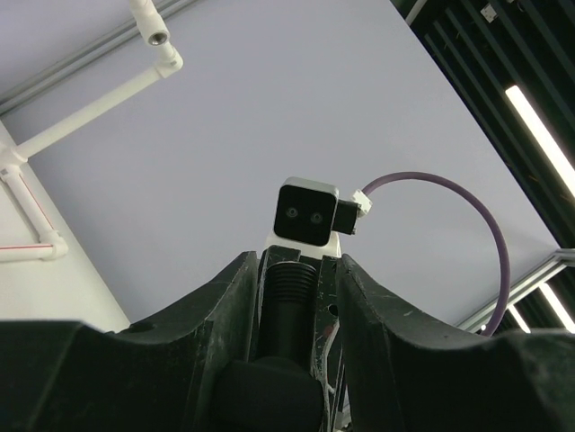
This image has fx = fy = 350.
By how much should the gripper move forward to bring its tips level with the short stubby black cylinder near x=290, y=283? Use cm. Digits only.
1.7
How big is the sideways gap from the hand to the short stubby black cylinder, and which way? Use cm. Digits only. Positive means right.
-0.2
